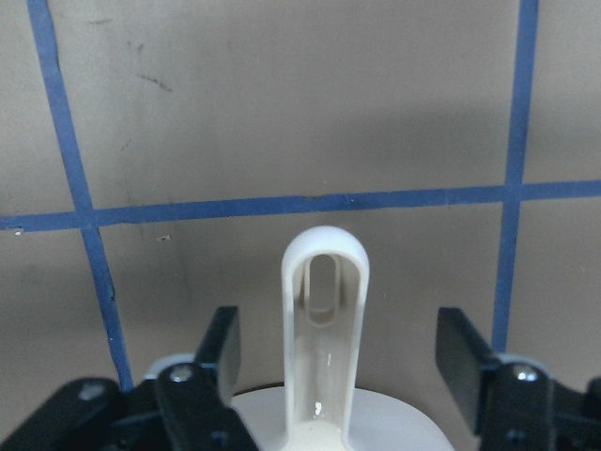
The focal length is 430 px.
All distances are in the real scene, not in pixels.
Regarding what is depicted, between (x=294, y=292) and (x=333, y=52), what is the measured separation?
12.2 cm

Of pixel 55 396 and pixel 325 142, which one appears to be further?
pixel 325 142

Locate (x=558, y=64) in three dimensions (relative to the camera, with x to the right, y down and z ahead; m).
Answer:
(0.130, -0.082, 0.221)

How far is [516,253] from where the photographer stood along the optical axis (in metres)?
0.249

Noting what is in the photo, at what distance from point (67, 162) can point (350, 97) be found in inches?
6.10

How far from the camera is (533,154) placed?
0.767ft

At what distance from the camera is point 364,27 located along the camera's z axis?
0.216 m

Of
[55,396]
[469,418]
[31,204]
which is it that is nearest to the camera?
[55,396]

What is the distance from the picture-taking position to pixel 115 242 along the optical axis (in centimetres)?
24.5

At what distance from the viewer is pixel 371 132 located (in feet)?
0.754

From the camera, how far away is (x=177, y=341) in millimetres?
261

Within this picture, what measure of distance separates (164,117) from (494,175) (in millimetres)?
179

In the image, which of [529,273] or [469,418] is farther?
[529,273]

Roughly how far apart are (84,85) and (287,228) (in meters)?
0.129

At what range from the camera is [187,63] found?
8.66 inches

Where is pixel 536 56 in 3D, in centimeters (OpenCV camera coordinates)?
(11.8, -8.5, 22.0)

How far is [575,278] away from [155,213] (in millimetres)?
243

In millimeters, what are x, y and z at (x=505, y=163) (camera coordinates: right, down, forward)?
(109, -33, 235)

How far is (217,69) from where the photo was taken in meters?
0.221

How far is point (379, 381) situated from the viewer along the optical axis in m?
0.271

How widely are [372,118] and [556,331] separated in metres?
0.170

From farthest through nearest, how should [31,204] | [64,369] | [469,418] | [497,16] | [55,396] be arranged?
[64,369]
[31,204]
[497,16]
[469,418]
[55,396]

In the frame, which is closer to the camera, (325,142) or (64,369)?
(325,142)
